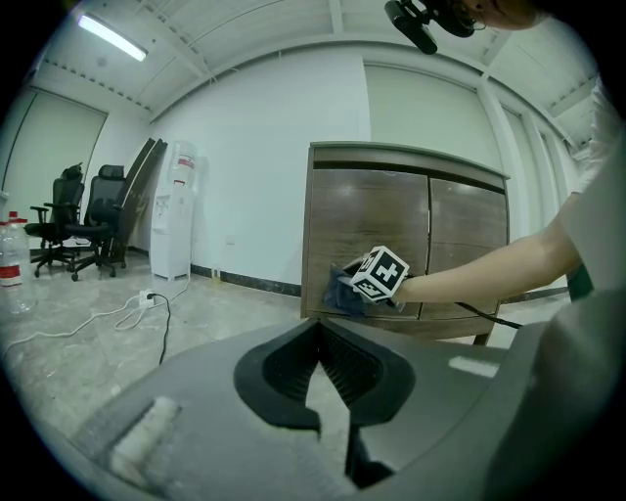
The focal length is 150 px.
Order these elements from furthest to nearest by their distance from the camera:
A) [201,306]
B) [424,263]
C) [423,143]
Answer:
1. [423,143]
2. [201,306]
3. [424,263]

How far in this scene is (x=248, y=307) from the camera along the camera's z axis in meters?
0.775

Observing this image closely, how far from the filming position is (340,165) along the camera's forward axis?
40.5 cm

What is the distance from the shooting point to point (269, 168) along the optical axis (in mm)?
997

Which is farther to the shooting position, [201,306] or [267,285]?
[267,285]

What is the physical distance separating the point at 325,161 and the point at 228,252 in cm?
104.2

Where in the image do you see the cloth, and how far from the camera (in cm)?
[337,292], 39.3 cm

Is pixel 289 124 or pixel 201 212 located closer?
pixel 289 124

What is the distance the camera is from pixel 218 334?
1.655 ft

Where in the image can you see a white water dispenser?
(176, 210)

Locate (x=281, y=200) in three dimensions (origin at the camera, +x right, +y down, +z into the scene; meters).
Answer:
(-0.225, -0.330, 0.987)

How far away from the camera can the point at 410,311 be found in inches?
15.13

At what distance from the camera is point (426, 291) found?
0.227 meters

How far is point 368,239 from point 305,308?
0.285m

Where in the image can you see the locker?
(391, 210)

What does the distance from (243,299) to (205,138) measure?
165.0cm

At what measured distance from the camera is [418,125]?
2.974 ft

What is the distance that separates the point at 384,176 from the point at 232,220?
1.099 m

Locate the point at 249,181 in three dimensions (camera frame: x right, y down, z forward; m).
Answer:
(-0.491, -0.510, 1.031)

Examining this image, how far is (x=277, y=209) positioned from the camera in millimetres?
995
